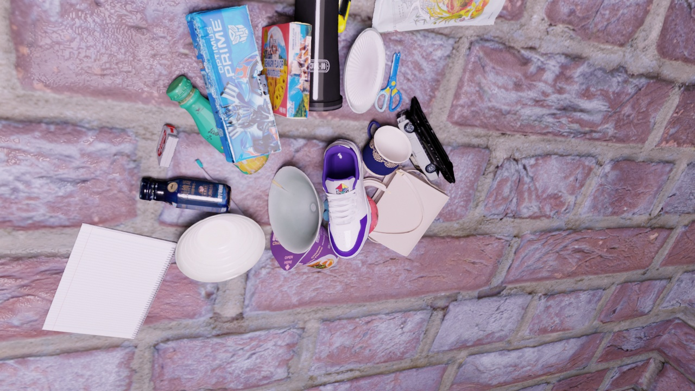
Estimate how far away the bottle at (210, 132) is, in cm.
88.1
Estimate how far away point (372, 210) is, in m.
1.04
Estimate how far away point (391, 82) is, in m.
1.01
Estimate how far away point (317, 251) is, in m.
1.02
